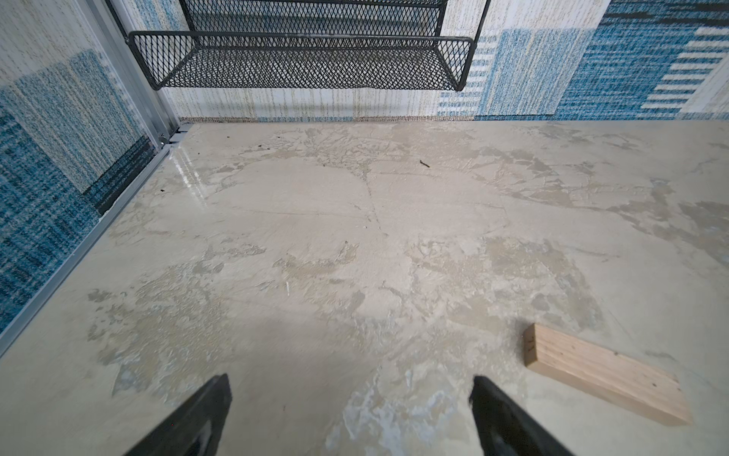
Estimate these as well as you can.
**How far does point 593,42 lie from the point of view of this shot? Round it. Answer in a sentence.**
Its depth is about 36 centimetres.

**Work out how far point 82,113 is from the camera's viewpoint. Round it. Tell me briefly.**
About 30 centimetres.

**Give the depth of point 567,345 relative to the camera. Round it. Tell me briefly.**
About 16 centimetres from the camera.

